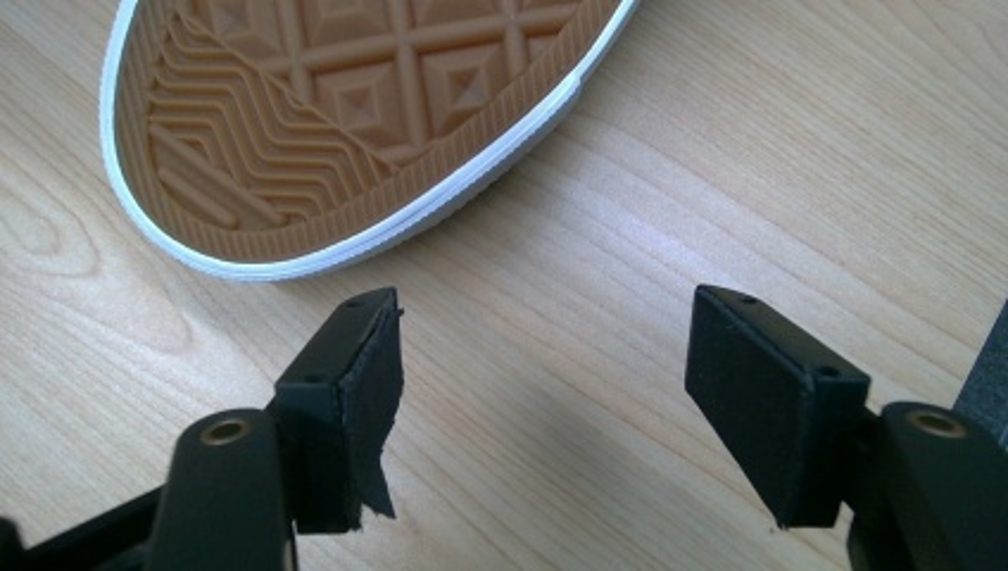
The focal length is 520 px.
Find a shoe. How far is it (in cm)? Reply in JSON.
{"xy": [312, 120], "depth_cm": 11.5}
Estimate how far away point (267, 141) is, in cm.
11.6
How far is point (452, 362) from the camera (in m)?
0.14
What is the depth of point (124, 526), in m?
0.06
